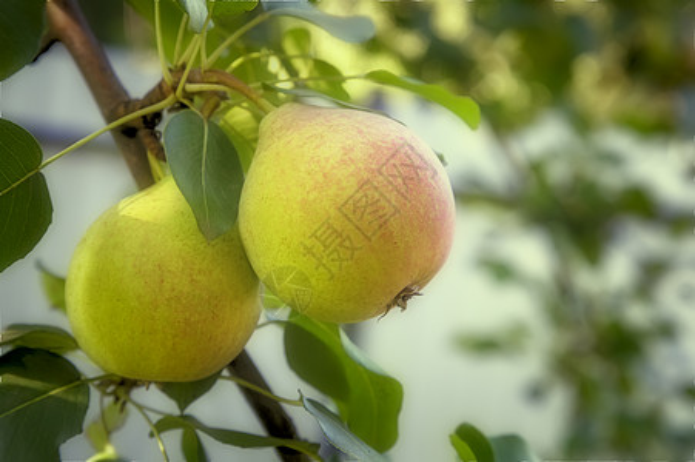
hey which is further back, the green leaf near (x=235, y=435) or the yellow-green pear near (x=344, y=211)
the green leaf
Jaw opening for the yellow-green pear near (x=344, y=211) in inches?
2.8 in
